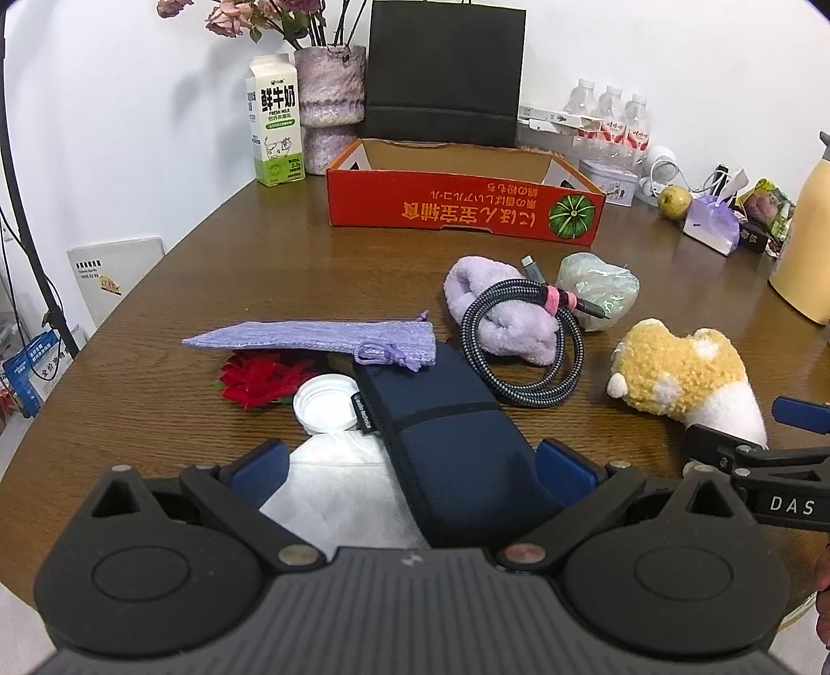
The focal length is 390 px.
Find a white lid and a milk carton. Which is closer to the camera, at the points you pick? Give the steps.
White lid: at (324, 408), depth ≈ 20.7 cm
Milk carton: at (272, 83), depth ≈ 47.9 cm
Comparison: 20.7 < 47.9
Closer: white lid
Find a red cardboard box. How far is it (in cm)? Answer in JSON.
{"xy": [382, 184], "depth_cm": 39.8}
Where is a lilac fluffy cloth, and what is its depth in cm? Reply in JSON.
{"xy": [517, 326], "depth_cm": 23.9}
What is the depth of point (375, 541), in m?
0.15
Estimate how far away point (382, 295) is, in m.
0.33
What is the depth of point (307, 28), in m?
0.45
